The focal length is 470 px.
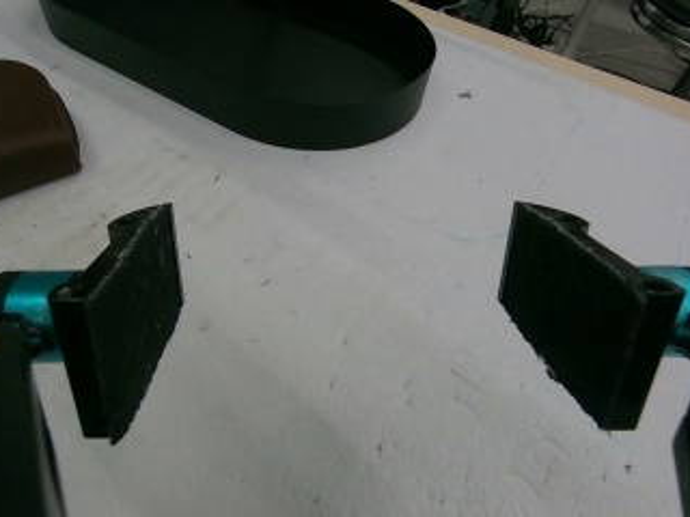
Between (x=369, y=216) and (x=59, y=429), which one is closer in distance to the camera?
(x=59, y=429)

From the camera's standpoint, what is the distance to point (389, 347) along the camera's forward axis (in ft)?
0.617

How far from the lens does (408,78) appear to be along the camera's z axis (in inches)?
12.56

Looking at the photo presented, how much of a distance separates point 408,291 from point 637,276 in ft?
0.418

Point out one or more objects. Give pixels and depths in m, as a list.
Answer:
- tray (257, 65): 0.312 m

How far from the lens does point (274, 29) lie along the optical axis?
0.348m

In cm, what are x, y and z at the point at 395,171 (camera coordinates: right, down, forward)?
(2.7, -4.7, 25.8)

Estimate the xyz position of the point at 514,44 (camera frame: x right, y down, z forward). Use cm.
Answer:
(13.3, -17.0, 38.3)

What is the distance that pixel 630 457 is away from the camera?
0.173 metres

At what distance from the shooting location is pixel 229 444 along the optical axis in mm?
155

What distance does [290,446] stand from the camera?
0.158m

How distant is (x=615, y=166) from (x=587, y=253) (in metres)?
0.230

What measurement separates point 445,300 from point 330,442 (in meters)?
0.080

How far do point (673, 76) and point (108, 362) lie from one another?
217.2 centimetres

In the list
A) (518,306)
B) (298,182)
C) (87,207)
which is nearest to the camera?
(518,306)

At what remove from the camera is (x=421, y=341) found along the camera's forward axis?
0.628ft

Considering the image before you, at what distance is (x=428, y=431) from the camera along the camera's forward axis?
16.8 cm

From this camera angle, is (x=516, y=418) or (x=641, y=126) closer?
(x=516, y=418)
